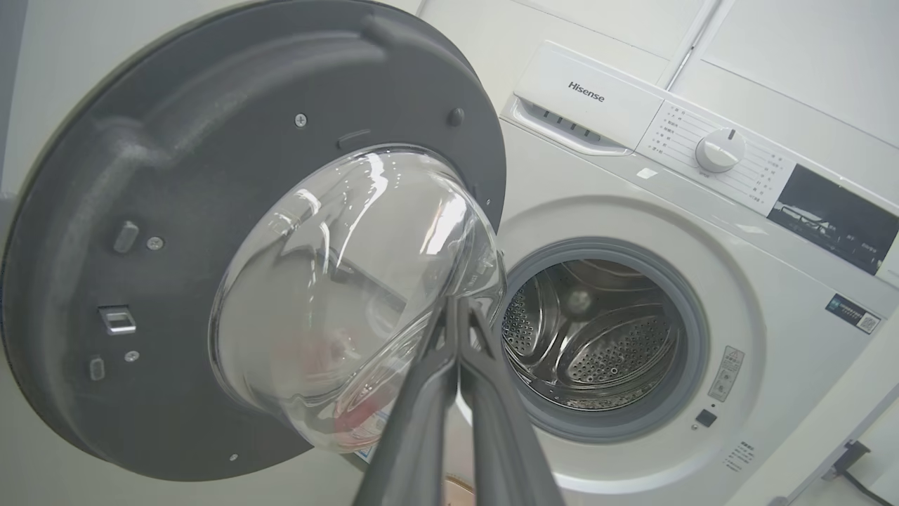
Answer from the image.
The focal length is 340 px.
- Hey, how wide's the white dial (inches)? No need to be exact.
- ~2 inches
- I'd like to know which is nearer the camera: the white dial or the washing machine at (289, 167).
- the washing machine
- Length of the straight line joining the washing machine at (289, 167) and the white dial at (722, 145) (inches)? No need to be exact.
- ~19 inches
